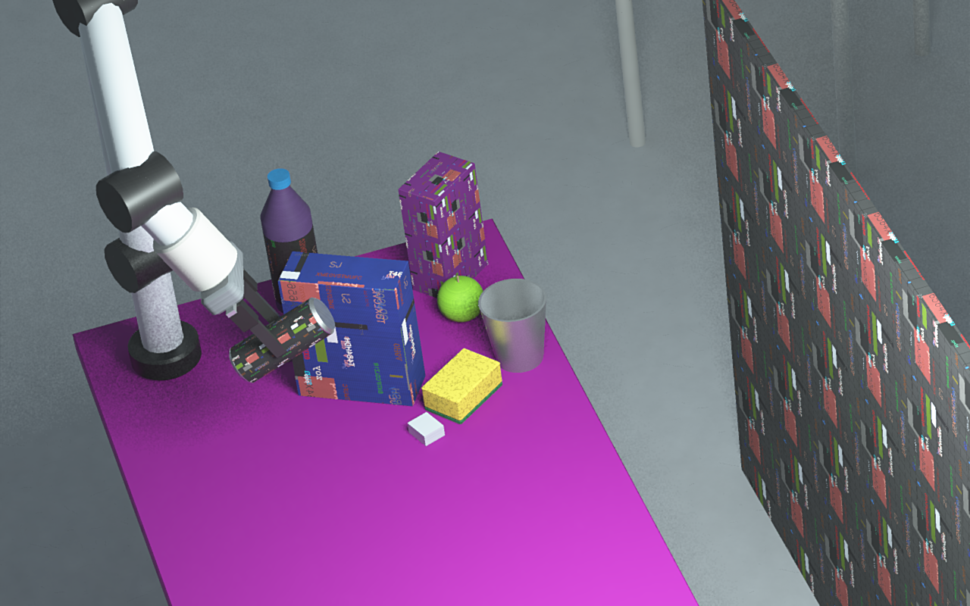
The distance from the camera to the box located at (442, 223) is 16 ft.
The sponge located at (462, 386) sits 16 ft from the camera.
Relative to the camera, the block located at (426, 429) sits at a depth of 16 ft.
From the lens, the cup located at (515, 323) is about 16 ft away.
The surface at (605, 527) is at a depth of 15 ft.
The surface at (399, 348) is at a depth of 16 ft.
Between the block located at (426, 429) and the box located at (442, 223), the distance is 1 ft.
